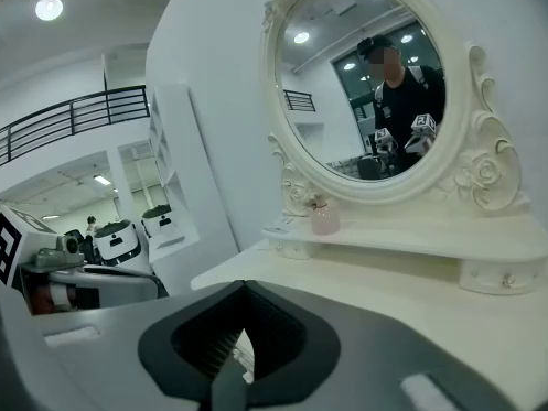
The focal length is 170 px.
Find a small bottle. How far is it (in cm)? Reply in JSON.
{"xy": [323, 215], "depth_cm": 41.2}
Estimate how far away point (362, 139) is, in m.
0.376
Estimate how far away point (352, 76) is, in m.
0.328
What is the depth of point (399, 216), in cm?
32.2
